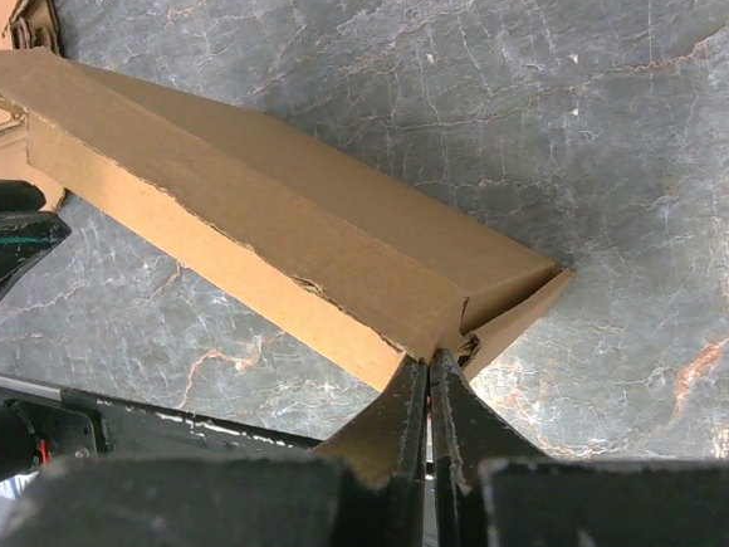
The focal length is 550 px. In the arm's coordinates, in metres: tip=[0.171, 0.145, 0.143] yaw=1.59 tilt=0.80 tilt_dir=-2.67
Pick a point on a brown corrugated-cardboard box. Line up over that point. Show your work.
Brown corrugated-cardboard box: pixel (372, 270)
Spot straight below the gripper: (546, 284)
Gap right in the picture ≈ -0.017 m
Gap up in the picture ≈ 0.023 m
Picture right, in the arm's axes = (cos(yaw), sin(yaw)) = (cos(1.59), sin(1.59)) = (-0.019, 1.000)
Picture up, in the arm's axes = (-sin(yaw), cos(yaw)) = (-1.000, -0.019)
Move = gap right · picture right + gap up · picture up = -0.017 · (-0.019, 1.000) + 0.023 · (-1.000, -0.019) = (-0.023, -0.017) m
Target = tip + move = (0.171, 0.145) + (-0.023, -0.017) = (0.148, 0.128) m
Distance to move = √((-0.023)² + (-0.017)²) = 0.029 m
Lined up already (within 0.02 m)? 0.029 ≥ 0.02, so no
